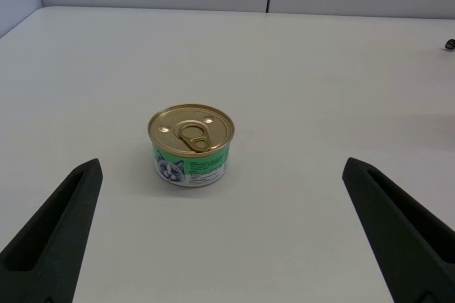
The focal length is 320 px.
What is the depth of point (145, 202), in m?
0.234
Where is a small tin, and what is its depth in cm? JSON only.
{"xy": [190, 128], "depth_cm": 24.6}
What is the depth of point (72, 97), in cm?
34.1
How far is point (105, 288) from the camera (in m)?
0.184
